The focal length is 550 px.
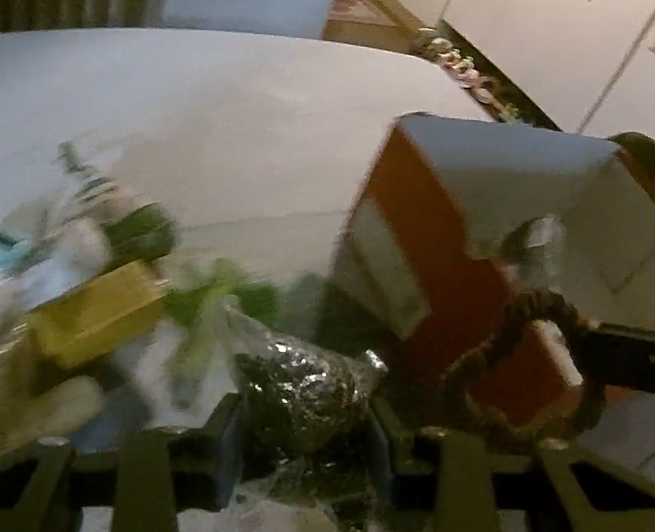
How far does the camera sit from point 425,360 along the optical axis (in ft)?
1.131

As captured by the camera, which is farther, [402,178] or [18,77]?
[18,77]

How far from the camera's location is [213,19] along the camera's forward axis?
4.138 feet

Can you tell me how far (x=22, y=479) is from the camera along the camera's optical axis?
0.264 feet

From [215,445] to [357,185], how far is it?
38.1 centimetres

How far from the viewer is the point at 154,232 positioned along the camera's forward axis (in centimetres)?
32.2

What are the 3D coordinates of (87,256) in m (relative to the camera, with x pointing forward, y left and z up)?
(0.261, 0.122, 0.005)

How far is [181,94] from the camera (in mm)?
475

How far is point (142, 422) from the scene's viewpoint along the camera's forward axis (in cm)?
27.5

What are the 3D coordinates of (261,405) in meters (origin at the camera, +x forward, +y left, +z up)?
(0.144, 0.018, -0.037)

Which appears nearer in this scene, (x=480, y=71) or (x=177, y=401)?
(x=177, y=401)

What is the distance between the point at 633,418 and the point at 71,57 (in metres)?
0.602

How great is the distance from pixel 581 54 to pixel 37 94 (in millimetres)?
2101

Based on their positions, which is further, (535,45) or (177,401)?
(535,45)

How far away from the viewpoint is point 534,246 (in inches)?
15.75

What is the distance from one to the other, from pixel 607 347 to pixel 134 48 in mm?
505

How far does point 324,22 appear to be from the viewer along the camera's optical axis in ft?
4.639
